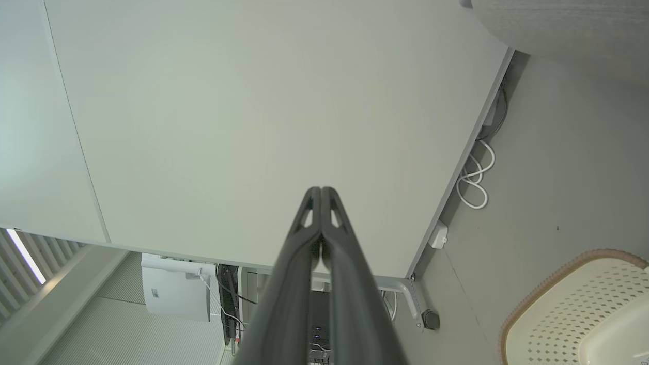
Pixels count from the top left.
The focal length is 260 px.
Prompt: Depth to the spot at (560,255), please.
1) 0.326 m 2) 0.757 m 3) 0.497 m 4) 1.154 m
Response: 3

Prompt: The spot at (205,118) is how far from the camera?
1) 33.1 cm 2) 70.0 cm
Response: 2

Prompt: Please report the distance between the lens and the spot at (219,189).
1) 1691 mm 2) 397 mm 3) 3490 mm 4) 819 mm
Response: 4

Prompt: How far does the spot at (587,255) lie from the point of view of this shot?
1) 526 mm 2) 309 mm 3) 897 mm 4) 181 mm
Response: 2

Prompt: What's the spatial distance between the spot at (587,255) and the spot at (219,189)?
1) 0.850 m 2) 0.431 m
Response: 1

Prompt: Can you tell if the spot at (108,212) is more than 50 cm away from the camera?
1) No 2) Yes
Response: 2

